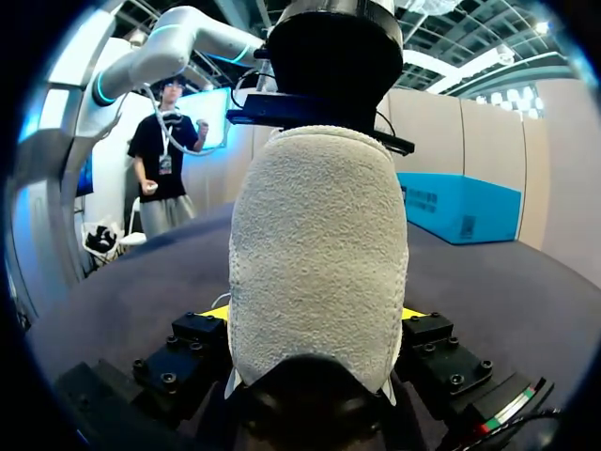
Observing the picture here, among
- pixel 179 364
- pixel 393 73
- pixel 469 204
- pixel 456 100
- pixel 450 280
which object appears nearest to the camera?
pixel 179 364

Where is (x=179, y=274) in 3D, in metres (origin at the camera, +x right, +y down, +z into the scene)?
(-0.171, 0.055, 0.206)

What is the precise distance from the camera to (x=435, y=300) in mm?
170

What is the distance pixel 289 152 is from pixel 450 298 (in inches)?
8.35

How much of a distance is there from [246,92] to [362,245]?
2244mm

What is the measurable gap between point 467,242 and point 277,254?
1.422 ft

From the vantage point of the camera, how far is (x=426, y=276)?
0.219 meters

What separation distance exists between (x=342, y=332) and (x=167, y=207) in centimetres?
134.2

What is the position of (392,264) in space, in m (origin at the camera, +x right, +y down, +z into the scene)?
(0.029, 0.012, 0.067)

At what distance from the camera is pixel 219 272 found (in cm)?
22.5

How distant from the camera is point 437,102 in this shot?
1.375 m

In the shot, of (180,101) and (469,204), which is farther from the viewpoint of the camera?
(180,101)

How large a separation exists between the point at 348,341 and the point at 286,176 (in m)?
0.060

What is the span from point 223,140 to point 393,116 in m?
1.703

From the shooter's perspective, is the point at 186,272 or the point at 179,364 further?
the point at 186,272

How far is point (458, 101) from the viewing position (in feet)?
4.189

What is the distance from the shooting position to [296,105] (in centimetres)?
10.7

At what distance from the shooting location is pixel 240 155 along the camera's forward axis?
1.764 metres

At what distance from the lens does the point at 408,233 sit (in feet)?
1.340

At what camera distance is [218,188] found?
177.7 centimetres

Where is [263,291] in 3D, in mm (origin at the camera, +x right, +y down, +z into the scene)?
(-17, 20, 63)

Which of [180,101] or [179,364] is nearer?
[179,364]

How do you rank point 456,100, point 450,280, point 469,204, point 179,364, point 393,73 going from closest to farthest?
point 179,364 < point 393,73 < point 450,280 < point 469,204 < point 456,100
